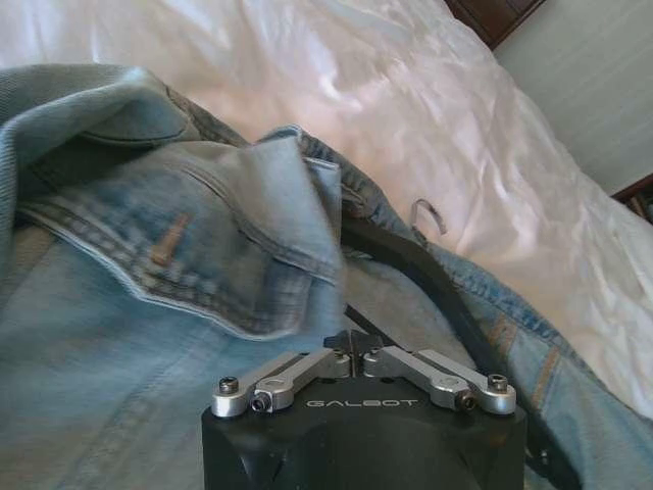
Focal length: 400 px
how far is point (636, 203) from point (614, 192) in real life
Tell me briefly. As the crow flies, point (614, 192) to point (636, 203) is 130 centimeters.
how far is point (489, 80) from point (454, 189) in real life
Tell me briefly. As the crow flies, point (454, 189) to point (489, 80) is 66 centimeters.
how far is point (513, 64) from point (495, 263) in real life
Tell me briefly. As the crow flies, point (495, 263) to point (513, 64) is 304 centimeters.
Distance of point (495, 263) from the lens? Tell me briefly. From the viewpoint of this photo, point (495, 263) is 53 centimeters away.
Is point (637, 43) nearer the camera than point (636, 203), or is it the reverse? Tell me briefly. Looking at point (637, 43) and point (636, 203), what sits nearer the lens is point (636, 203).
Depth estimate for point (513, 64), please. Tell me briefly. In camera coordinates, point (513, 64) has a depth of 297 centimeters.
